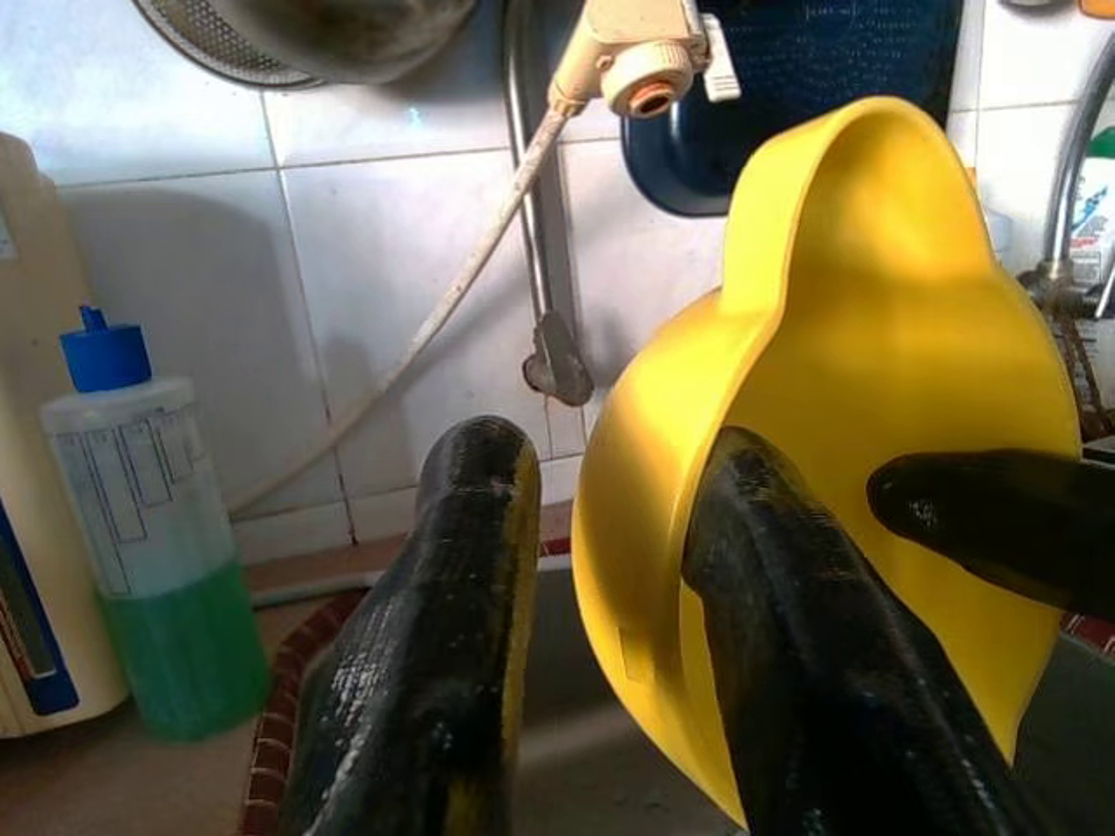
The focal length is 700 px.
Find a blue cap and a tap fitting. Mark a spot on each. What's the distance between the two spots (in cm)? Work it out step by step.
Blue cap: at (108, 357), depth ≈ 30.5 cm
Tap fitting: at (636, 53), depth ≈ 30.9 cm
Gap across the image ≈ 27.1 cm
Depth gap = 30.9 − 30.5 = 0.4 cm
Distance = √(gap across the image² + depth gap²) = √(27.1² + 0.4²) = 27.1 cm
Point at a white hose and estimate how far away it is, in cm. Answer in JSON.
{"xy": [429, 330], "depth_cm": 49.0}
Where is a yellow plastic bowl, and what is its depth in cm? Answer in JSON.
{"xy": [871, 438], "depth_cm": 17.4}
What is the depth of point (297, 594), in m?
0.46
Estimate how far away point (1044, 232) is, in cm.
62.9
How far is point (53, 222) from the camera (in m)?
0.37
